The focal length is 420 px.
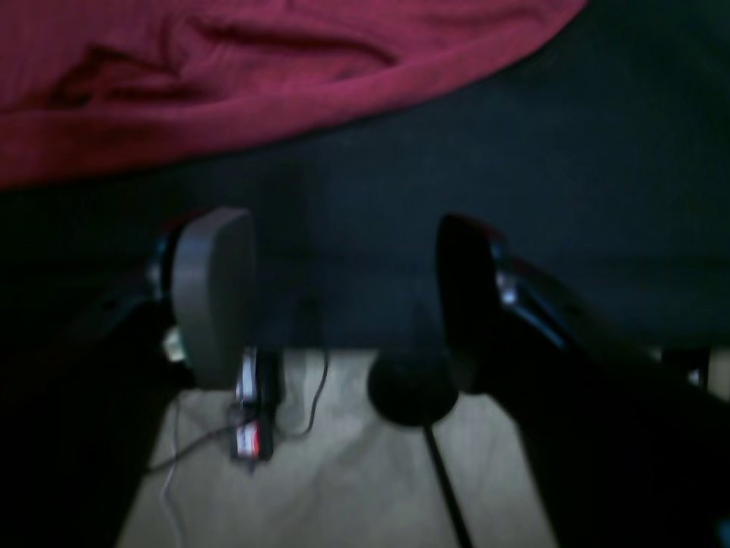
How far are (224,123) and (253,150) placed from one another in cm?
2.2

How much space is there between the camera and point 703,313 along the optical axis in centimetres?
24.6

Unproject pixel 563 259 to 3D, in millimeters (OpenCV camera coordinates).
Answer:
(110, -8, 241)

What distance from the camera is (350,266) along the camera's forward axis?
0.237 m

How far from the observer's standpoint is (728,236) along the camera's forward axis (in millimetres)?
241

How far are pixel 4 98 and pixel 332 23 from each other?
0.602 ft

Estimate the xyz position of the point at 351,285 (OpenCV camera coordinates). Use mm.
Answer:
(-8, 6, 239)

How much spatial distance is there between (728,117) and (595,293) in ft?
0.379

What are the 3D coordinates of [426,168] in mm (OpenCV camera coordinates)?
(33, -58, 232)

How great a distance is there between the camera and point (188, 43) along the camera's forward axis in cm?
21.2

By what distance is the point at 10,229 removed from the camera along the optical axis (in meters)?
0.226

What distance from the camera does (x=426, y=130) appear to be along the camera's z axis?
22.9 centimetres

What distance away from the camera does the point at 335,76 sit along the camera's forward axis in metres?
0.217

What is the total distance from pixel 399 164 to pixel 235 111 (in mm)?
90

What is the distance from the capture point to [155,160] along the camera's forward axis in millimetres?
220

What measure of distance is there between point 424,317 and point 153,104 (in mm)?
188

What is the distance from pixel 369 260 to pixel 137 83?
0.156 metres

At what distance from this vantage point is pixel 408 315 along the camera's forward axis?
0.794ft
